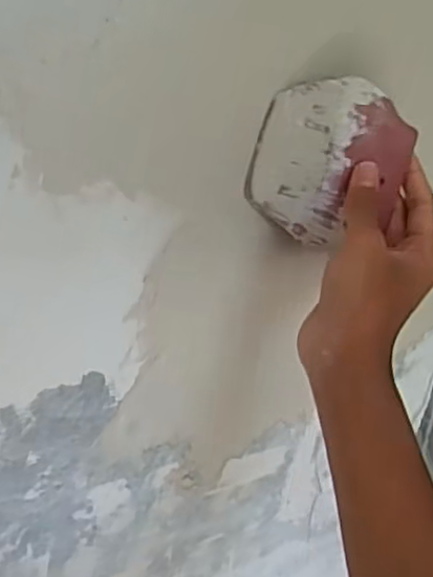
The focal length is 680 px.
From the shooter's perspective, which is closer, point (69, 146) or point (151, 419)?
point (69, 146)

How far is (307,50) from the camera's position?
1.329 ft

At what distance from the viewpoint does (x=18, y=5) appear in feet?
1.012

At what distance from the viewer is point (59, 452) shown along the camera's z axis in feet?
1.416

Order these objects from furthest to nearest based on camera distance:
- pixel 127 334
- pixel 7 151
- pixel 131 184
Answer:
pixel 127 334
pixel 131 184
pixel 7 151

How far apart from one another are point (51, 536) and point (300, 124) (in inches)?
12.57

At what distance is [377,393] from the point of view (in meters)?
0.367

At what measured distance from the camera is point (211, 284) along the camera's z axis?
437 mm

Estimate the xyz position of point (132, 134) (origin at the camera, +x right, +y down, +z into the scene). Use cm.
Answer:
(-4.5, -8.3, 36.6)

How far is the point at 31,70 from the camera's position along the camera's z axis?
0.324 metres

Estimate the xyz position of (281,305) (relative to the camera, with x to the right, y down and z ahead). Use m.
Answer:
(0.045, 0.012, 0.470)

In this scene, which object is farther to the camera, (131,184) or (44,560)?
(44,560)

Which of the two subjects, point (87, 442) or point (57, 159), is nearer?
point (57, 159)

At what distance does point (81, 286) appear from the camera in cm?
39.1

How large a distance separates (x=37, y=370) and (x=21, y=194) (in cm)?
11.1

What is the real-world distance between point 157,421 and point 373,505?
0.169m

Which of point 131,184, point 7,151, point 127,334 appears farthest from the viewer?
point 127,334

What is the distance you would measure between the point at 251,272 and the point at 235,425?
0.443 feet

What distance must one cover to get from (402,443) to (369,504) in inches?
1.43

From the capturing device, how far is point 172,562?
543 millimetres

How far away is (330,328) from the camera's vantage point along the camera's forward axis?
1.271 ft

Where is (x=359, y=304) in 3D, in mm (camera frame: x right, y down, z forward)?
(79, 9, 378)
